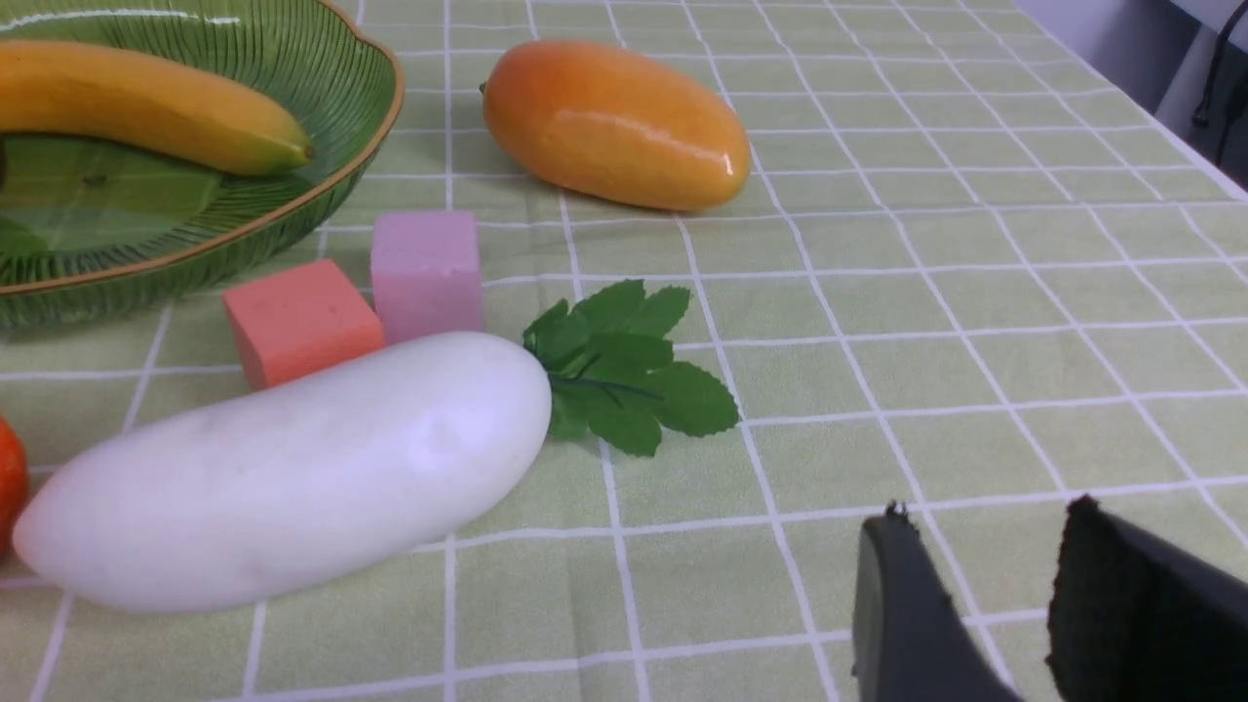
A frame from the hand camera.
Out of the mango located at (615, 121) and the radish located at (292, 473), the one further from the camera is the mango.
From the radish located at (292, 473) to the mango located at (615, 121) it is 207 millimeters.
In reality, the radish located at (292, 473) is 49 millimeters wide.
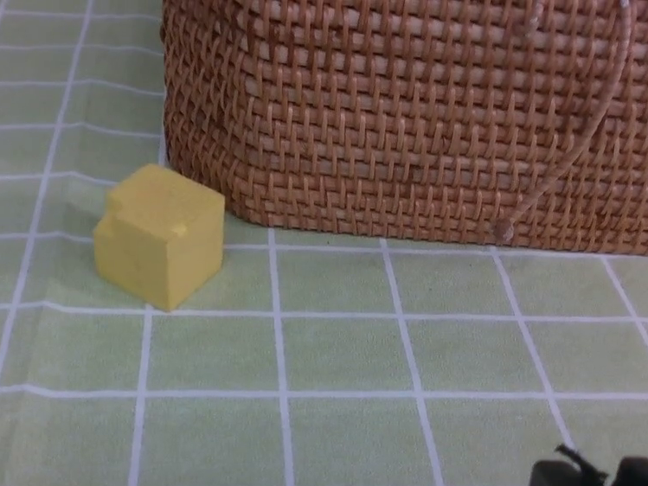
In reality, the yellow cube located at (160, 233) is 48 millimeters wide.
